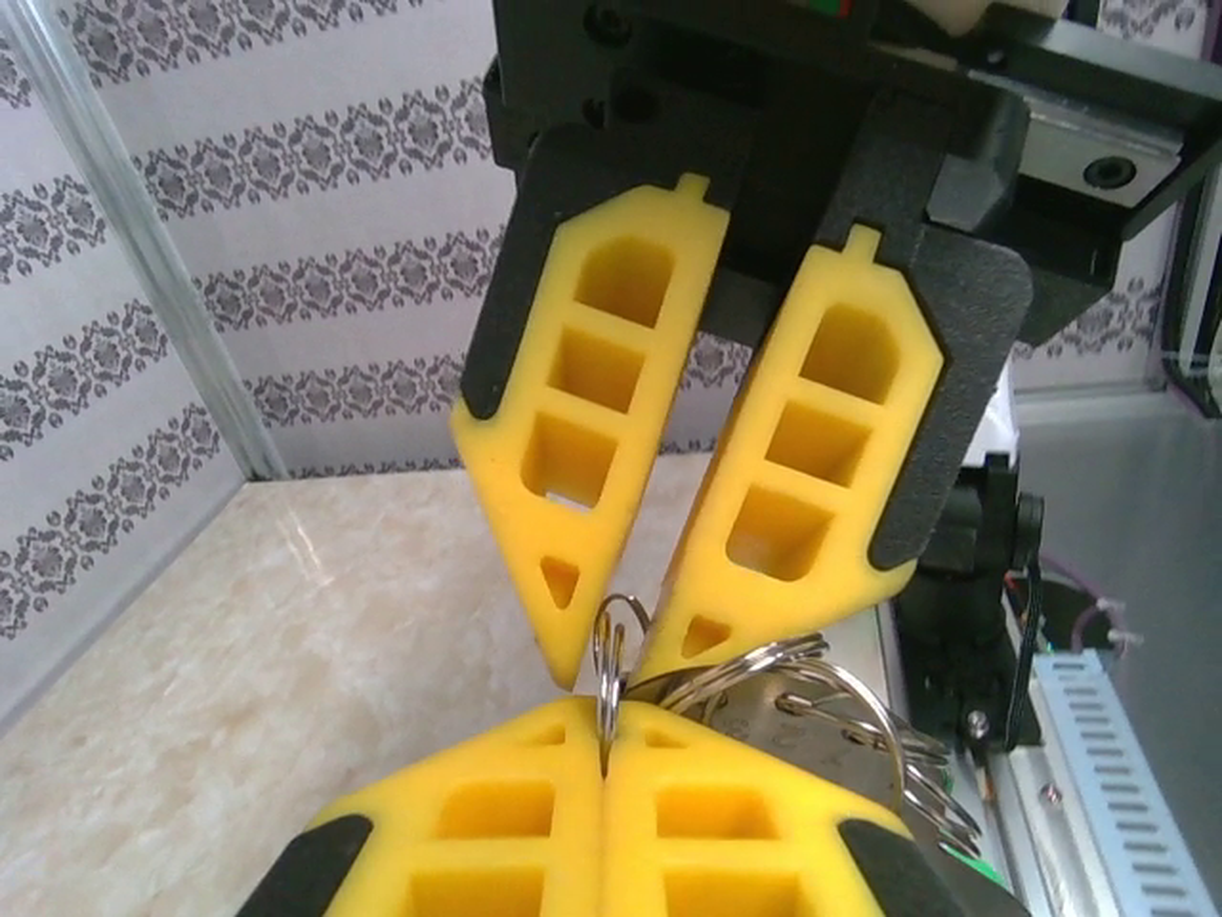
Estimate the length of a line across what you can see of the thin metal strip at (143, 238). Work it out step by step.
Actual size ≈ 4.8 cm
Endpoints: (124, 249), (165, 227)
Size in pixels = √((165 - 124)² + (249 - 227)²) = 47 px
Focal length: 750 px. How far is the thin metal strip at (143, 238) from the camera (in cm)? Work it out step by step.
Depth = focal length × actual size / size in pixels = 750 × 4.8 / 47 = 76.6 cm
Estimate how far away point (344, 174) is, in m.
0.75
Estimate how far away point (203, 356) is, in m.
0.89
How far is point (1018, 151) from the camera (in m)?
0.09
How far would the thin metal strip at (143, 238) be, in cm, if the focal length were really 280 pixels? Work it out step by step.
Depth = focal length × actual size / size in pixels = 280 × 4.8 / 47 = 28.6 cm
